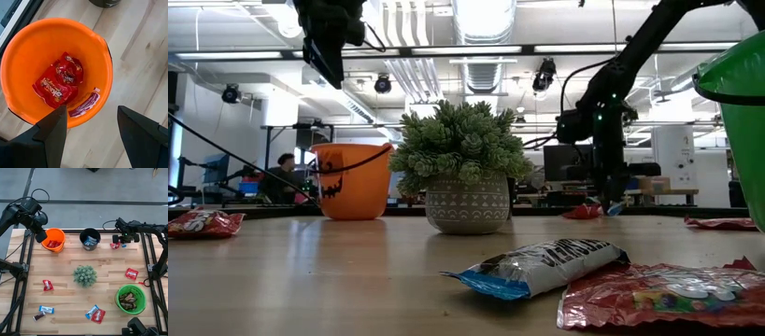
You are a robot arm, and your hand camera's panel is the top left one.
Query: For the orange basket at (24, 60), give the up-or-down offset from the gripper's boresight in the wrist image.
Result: up 0.3 inches
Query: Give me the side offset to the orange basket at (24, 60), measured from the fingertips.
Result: left 4.1 inches
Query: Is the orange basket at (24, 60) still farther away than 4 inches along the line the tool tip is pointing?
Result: yes
